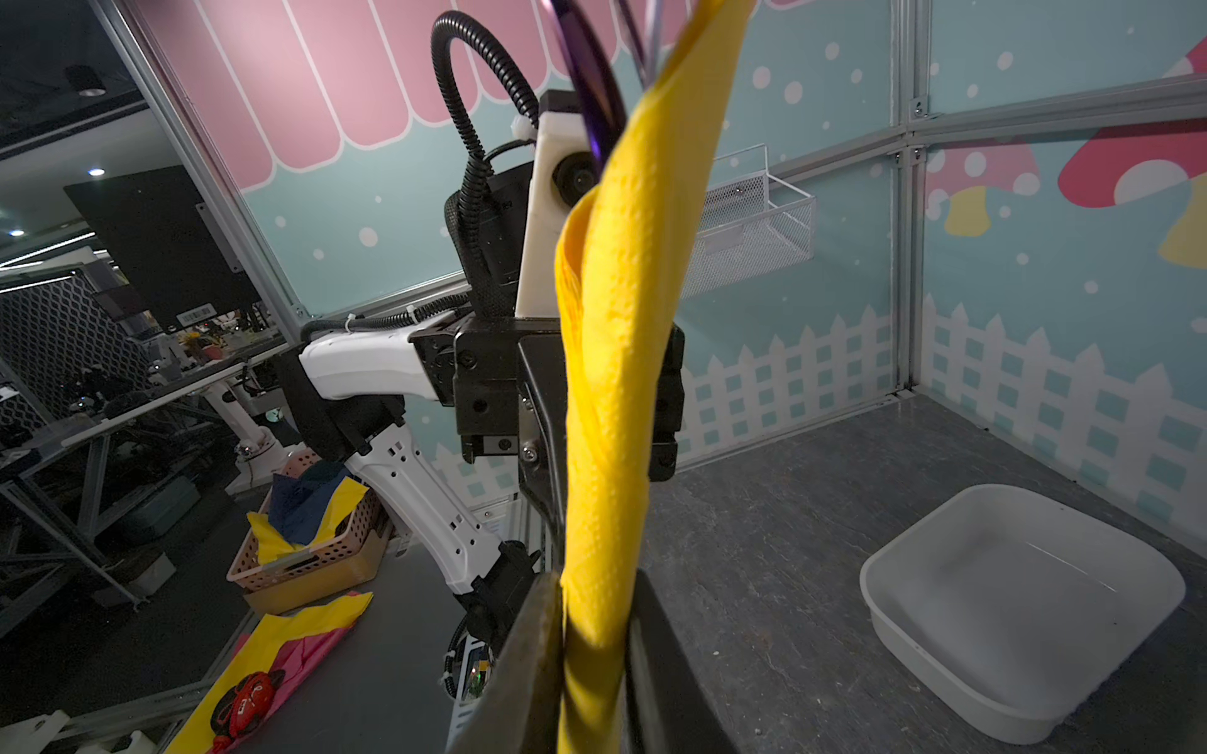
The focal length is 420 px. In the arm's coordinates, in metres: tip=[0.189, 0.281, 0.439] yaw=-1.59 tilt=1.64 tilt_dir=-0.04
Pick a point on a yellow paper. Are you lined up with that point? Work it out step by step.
Yellow paper: pixel (630, 226)
Going straight down, the gripper lands: below the image
Gap right in the image: about 0.026 m
Gap up in the image: about -0.003 m
Image right, in the arm's axes = (cos(yaw), sin(yaw)) = (cos(-1.59), sin(-1.59)) = (-0.019, -1.000)
Image up, in the arm's axes = (-sin(yaw), cos(yaw)) = (1.000, -0.019)
Move = gap right * image right + gap up * image up = 0.026 * (-0.019, -1.000) + (-0.003) * (1.000, -0.019) = (-0.003, -0.026) m
Goal = tip + move = (0.189, 0.281) + (-0.003, -0.026) = (0.186, 0.255) m
Distance to move = sqrt((-0.003)^2 + (-0.026)^2) = 0.026 m
Lined up (within 0.02 m)? 0.026 >= 0.02, so no
